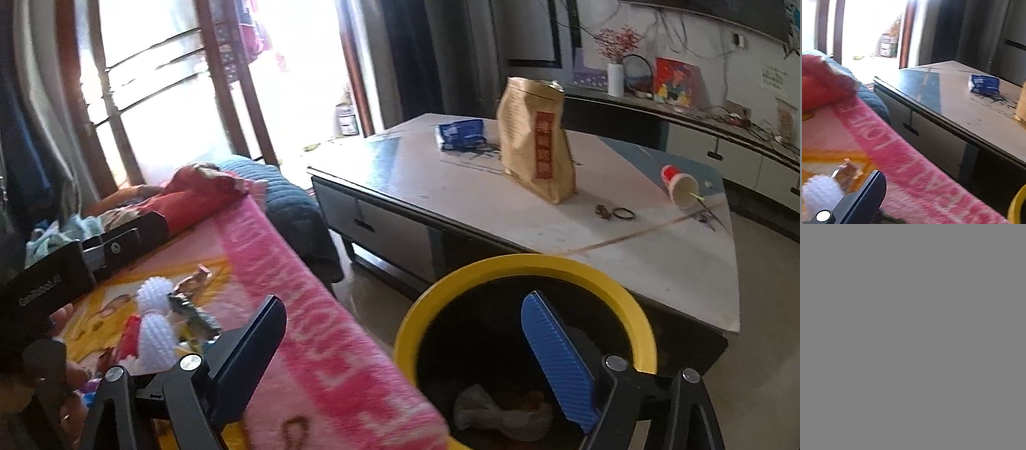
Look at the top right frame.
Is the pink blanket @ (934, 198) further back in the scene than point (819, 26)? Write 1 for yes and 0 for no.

0

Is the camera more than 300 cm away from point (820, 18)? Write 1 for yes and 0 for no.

0

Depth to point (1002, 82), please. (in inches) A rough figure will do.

46 in.

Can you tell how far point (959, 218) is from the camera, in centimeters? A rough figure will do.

24 cm.

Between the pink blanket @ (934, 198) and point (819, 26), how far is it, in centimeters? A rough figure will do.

150 cm.

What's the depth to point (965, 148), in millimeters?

698 mm.

